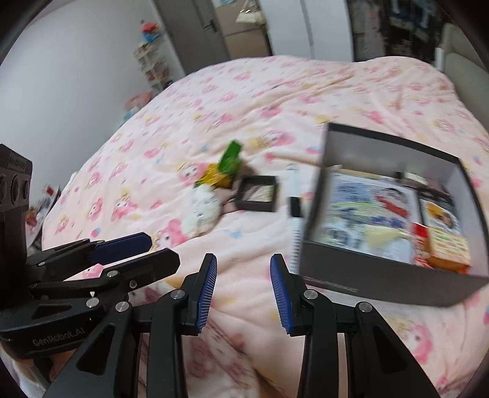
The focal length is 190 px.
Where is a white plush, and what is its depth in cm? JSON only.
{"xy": [203, 211], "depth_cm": 30.7}
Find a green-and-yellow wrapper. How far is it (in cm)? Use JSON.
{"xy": [226, 168], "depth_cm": 34.1}
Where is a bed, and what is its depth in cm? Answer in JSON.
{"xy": [275, 101], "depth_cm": 51.7}
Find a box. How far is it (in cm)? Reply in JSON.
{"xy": [382, 275], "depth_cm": 13.8}
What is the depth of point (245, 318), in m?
0.208
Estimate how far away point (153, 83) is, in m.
1.789
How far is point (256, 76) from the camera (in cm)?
70.0
